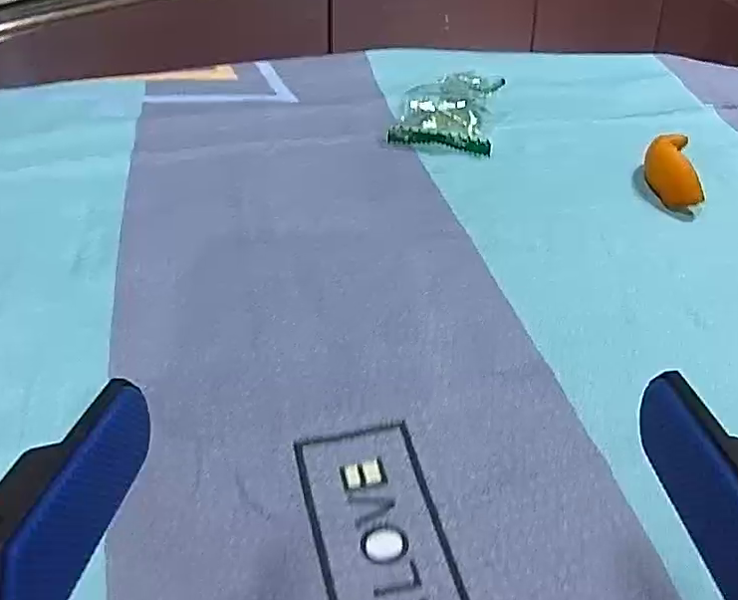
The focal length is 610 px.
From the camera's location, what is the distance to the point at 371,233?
314 millimetres

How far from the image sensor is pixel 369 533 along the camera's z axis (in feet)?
0.644

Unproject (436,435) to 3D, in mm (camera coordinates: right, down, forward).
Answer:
(25, 50, 225)

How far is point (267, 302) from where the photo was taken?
27.6 centimetres

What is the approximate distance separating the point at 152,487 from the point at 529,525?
0.429 feet

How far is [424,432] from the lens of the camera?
22.7 cm

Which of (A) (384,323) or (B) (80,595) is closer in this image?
(B) (80,595)

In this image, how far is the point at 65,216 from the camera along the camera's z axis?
318 mm

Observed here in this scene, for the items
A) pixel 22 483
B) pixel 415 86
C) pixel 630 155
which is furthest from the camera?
pixel 415 86

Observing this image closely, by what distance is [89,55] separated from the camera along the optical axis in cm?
59.2

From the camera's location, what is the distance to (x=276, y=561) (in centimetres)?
18.8

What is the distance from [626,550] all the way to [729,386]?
96mm

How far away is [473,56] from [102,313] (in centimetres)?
37.1

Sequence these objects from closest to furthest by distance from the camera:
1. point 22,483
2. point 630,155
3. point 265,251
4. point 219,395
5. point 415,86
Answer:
point 22,483 < point 219,395 < point 265,251 < point 630,155 < point 415,86

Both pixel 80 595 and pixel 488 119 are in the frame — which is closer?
pixel 80 595

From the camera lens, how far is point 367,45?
2.489ft

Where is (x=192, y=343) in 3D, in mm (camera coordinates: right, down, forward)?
(-75, 20, 257)

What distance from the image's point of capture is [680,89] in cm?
45.8

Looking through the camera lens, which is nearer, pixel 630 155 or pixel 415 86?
pixel 630 155

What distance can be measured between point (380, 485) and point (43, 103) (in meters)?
0.399

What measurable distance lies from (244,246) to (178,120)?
15.4cm

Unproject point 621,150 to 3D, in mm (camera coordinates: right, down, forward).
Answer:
(170, -97, 382)

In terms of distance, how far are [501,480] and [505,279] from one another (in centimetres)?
10.9
